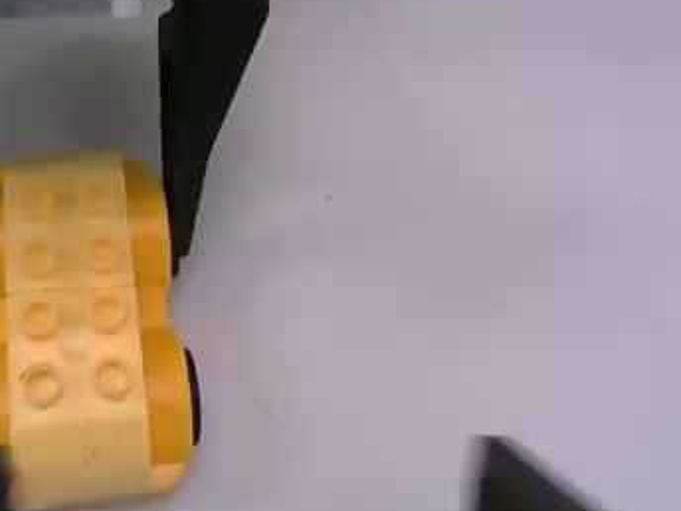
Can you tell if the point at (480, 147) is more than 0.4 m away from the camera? No
